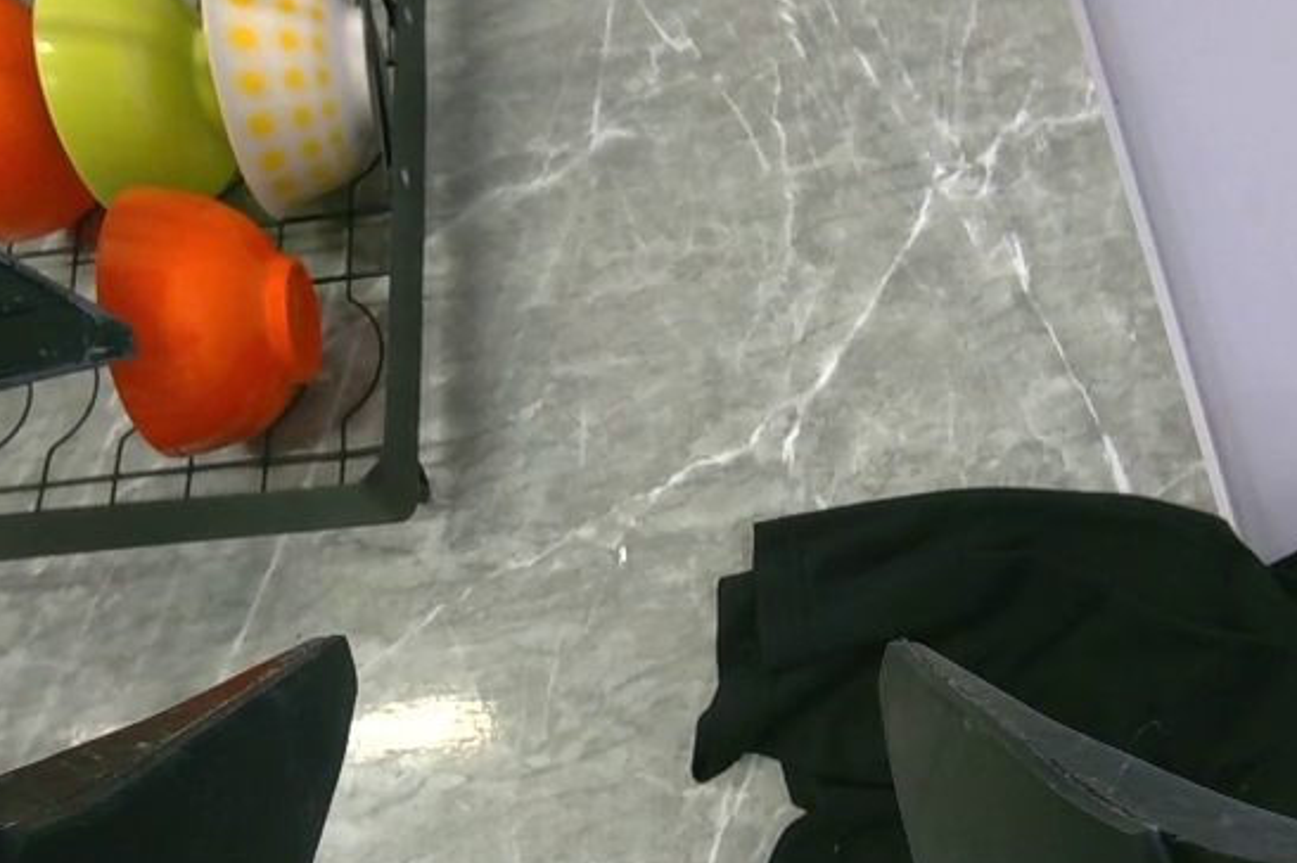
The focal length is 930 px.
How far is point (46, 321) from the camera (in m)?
0.304
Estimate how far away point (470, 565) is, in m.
0.421
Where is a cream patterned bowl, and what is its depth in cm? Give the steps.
Position in the image: (295, 77)
Opposite edges: (218, 103), (370, 82)
Size in the image = √((370 − 218)² + (103 − 82)²) = 153 px
Real size ≈ 6.5 cm
Depth = focal length × real size ÷ size in the image = 930 × 6.5 ÷ 153 = 39.5 cm
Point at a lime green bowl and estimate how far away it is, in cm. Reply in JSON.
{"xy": [129, 77], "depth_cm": 39.2}
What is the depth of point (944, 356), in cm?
43.3
